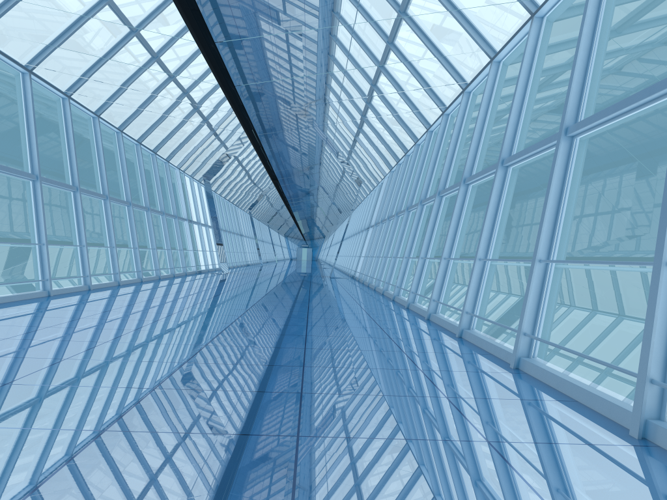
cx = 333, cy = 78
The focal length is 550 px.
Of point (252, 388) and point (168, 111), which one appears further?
point (168, 111)

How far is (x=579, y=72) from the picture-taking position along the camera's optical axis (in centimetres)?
590

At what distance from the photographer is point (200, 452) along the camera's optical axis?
8.59 feet

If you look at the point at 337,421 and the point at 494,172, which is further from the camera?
the point at 494,172

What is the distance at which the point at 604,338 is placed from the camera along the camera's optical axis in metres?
29.9

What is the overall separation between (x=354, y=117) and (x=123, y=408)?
9.79 metres

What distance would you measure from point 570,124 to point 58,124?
115ft

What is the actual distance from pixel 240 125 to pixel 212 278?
980 cm

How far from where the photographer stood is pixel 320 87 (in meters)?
10.1

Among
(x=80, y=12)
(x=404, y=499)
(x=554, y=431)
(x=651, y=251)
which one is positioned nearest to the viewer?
(x=404, y=499)

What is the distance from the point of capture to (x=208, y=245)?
24693mm

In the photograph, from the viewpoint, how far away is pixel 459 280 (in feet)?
67.5

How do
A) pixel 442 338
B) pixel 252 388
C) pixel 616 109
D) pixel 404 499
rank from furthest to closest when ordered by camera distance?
pixel 442 338 > pixel 616 109 > pixel 252 388 > pixel 404 499

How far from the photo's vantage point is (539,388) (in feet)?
13.9

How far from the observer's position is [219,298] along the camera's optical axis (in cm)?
1137

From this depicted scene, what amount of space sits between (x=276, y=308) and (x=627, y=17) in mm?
41697

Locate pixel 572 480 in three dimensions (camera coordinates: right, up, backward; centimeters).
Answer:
(106, -178, -245)

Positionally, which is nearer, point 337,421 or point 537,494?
point 537,494

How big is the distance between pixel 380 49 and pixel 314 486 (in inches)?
266

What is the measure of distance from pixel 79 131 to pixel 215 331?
102ft

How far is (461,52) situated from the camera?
9.46 metres

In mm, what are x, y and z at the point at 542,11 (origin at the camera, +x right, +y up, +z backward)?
(3062, 981, -8087)

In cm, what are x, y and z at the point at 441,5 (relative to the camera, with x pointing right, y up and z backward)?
(144, 97, -736)
